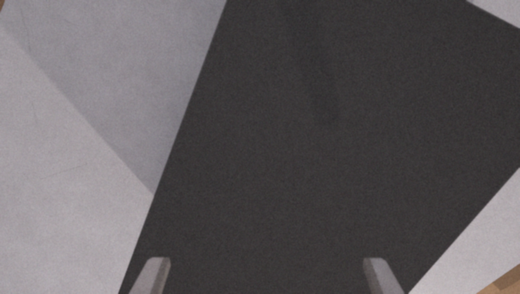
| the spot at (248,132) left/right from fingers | 0.7 centimeters to the left. |
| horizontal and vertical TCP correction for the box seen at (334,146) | 2.4 centimeters to the right; 4.0 centimeters up. |
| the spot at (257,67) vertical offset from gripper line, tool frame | 6.7 centimeters up. |
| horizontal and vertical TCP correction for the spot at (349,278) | 3.6 centimeters to the right; 2.2 centimeters down. |
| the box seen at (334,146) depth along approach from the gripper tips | 1.4 centimeters. |
